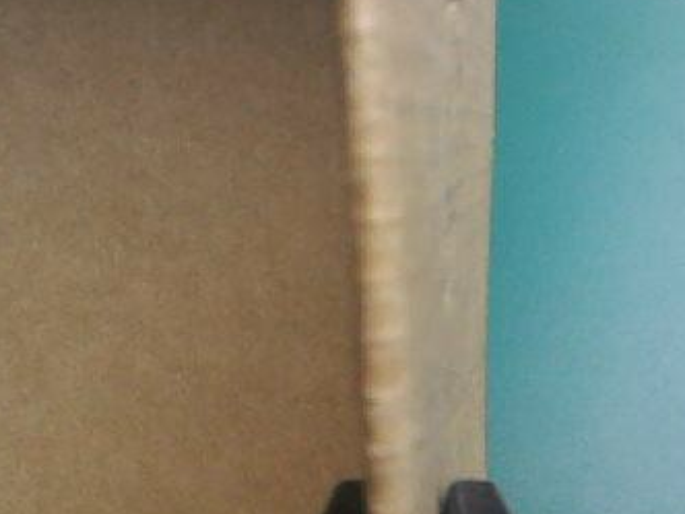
What distance separates the surface at (446, 504) from the camera?
10.8 cm
The surface at (628, 36) and the surface at (601, 426): which is further from the camera?
The surface at (628, 36)
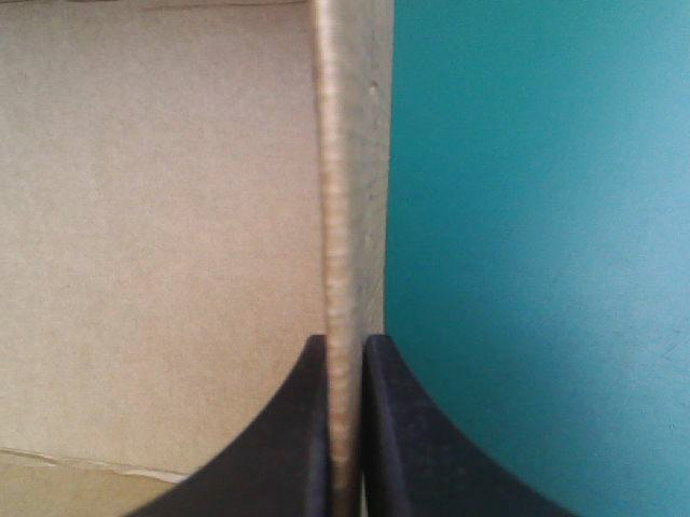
What distance separates the surface at (509, 407) from the camera?
36.7 cm
The surface at (387, 443) and the surface at (50, 253): which is further from the camera?
The surface at (50, 253)
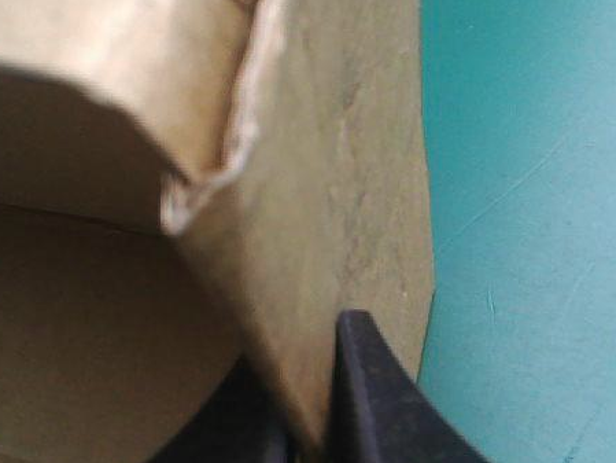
What distance separates the surface at (432, 415) from the camera?
8.7 cm
